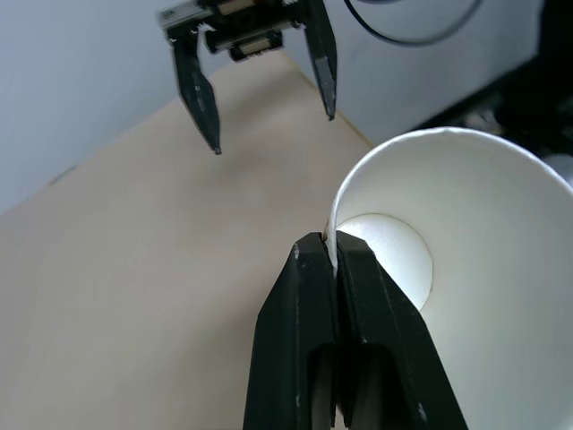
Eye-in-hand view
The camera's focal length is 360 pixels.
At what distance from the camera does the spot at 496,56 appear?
90.6 cm

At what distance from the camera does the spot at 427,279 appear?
14.6 cm

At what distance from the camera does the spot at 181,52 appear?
20.9 cm

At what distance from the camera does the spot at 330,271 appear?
7.1 cm

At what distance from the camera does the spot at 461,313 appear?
12.9 cm

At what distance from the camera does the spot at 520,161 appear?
8.2 cm

